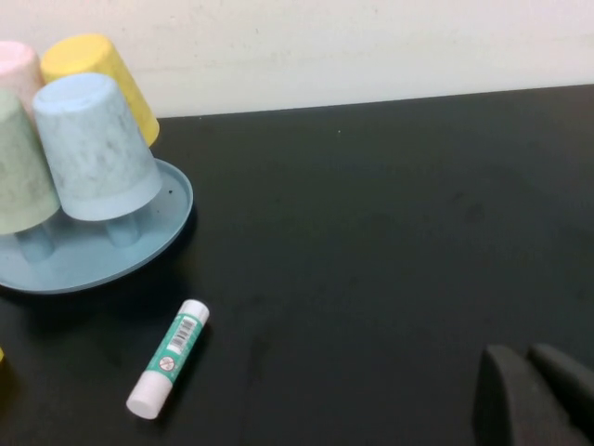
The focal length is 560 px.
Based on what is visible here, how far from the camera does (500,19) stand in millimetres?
520

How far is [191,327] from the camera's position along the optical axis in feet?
1.12

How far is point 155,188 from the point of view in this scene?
0.38m

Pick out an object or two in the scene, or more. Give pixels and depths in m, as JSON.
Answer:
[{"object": "cup stand", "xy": [93, 265], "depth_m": 0.405}]

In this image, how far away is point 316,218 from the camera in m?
0.44

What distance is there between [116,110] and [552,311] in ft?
0.96

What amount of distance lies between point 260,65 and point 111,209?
0.834 feet

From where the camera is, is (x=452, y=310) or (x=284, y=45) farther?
(x=284, y=45)

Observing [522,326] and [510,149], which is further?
[510,149]

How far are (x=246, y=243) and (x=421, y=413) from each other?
0.18 metres

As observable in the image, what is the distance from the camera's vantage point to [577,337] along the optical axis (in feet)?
1.10

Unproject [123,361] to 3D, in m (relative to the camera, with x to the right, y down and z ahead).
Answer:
(-0.102, 0.081, 0.347)

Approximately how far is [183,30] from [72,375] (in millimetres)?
331

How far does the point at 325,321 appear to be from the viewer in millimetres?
358

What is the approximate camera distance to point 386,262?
1.293 ft

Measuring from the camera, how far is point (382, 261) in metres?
0.40

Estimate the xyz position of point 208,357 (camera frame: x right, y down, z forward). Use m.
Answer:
(-0.050, 0.078, 0.344)

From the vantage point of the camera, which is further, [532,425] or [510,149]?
[510,149]
